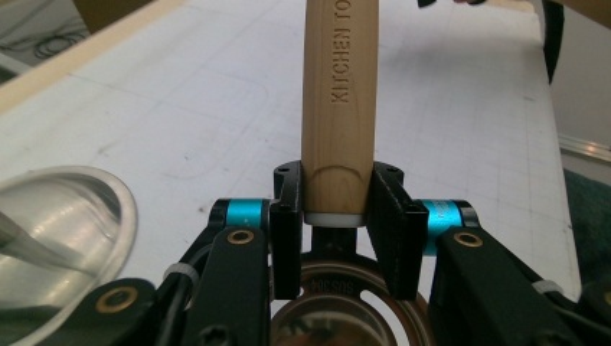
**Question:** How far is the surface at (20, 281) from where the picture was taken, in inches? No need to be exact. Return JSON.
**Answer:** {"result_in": 8}

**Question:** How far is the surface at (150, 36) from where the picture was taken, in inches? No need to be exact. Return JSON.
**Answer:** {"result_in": 16}

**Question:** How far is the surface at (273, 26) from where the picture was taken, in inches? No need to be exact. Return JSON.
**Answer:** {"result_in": 17}

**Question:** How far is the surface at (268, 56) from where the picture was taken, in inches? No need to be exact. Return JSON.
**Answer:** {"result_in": 15}

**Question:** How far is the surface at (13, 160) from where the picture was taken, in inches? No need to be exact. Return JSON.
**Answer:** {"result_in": 10}

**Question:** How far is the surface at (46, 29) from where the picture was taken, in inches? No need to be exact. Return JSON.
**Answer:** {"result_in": 69}

